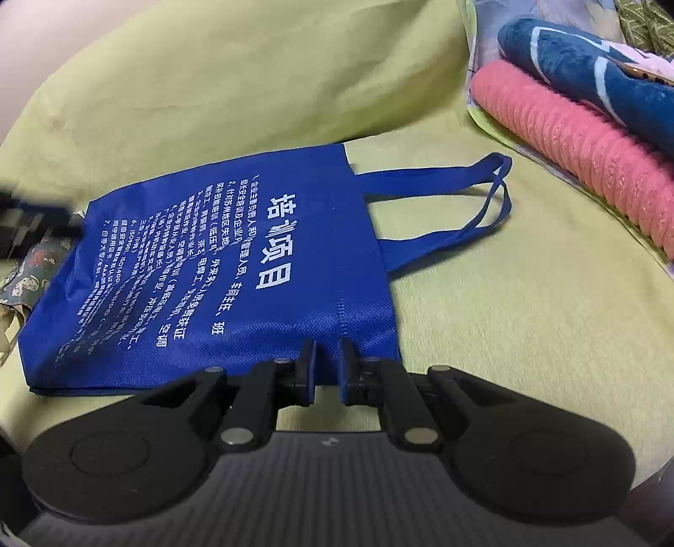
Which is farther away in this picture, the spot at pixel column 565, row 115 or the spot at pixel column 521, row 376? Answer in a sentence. The spot at pixel column 565, row 115 is the more distant one.
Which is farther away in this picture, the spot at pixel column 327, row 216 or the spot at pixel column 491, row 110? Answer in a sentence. The spot at pixel column 491, row 110 is the more distant one.
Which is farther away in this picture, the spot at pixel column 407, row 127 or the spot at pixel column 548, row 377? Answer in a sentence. The spot at pixel column 407, row 127 is the more distant one.
